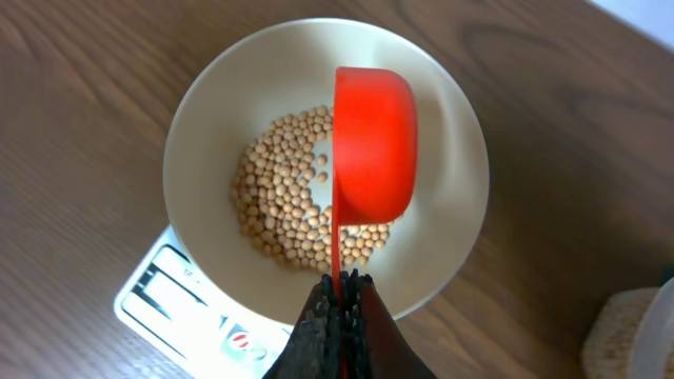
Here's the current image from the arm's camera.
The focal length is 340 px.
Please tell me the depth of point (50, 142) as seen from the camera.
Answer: Estimated at 10.7 inches.
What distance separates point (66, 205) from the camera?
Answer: Roughly 10.4 inches from the viewpoint.
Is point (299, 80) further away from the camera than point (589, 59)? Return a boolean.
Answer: False
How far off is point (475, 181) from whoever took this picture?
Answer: About 7.1 inches.
